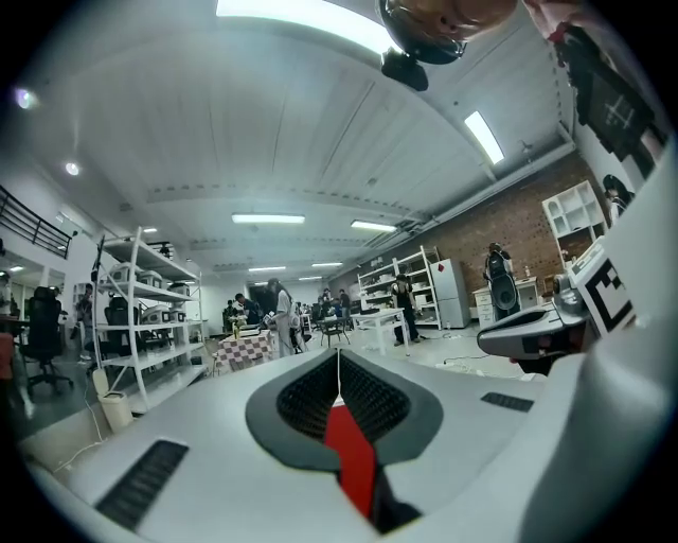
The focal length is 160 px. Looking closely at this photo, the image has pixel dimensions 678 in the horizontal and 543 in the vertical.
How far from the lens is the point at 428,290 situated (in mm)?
3684

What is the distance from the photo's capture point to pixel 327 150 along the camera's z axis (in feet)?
5.912

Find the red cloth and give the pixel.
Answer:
(350, 456)

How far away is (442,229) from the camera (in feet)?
11.732

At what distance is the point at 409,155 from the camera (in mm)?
1981

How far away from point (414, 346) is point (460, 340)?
2.720ft

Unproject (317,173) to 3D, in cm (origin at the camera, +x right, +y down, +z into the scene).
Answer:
(-28.1, -144.4, 218.9)

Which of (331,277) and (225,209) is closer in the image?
(225,209)

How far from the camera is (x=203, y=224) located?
8.683ft

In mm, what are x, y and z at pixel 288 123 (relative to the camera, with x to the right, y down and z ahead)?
(-512, -1578, 1333)

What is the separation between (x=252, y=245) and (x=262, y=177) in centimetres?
218.6

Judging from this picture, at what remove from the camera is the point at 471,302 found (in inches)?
118.00

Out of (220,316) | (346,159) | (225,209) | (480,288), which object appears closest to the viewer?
(346,159)

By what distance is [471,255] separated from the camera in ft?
9.718

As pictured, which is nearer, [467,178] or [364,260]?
[467,178]

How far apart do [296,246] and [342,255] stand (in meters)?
1.800

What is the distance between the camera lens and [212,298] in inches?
190.46

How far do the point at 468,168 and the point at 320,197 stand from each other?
2866 mm
